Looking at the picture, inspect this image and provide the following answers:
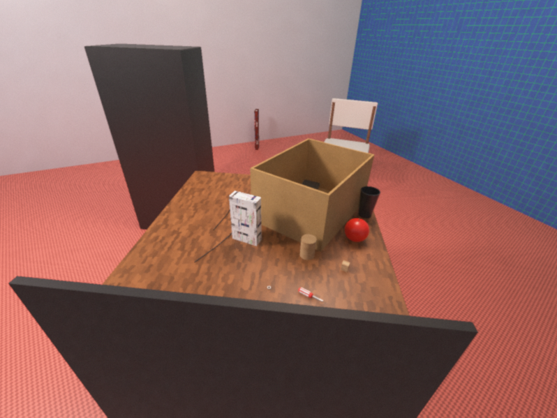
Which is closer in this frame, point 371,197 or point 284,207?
point 284,207

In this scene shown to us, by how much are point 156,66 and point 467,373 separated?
2.295 metres

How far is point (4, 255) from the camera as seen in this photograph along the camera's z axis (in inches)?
76.69

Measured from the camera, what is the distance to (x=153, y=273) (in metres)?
0.824

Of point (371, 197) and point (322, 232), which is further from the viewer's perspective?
point (371, 197)

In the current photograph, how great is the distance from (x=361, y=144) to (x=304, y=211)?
2.075m

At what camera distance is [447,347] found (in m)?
0.507

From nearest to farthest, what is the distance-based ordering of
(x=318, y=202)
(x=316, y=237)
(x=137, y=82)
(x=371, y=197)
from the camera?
(x=318, y=202), (x=316, y=237), (x=371, y=197), (x=137, y=82)

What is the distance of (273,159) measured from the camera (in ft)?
3.390

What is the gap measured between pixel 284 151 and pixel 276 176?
223mm

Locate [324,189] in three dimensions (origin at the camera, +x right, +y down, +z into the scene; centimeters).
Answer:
(21.4, -9.1, 128.3)

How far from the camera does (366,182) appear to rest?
112.1cm

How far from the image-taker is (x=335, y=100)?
264.6 centimetres

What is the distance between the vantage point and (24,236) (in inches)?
83.59

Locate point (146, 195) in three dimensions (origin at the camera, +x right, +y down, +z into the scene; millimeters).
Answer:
(-982, -104, 2046)

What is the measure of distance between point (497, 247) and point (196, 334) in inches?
97.86

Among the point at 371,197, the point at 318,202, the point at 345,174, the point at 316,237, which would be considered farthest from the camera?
the point at 345,174

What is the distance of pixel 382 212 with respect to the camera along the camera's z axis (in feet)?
8.362

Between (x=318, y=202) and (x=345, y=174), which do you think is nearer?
(x=318, y=202)

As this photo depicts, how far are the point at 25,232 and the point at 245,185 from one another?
80.68 inches

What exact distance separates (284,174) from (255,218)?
1.081 ft

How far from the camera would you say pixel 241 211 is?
0.888 metres

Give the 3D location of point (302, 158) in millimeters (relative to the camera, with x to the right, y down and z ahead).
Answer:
(108, -227, 1226)
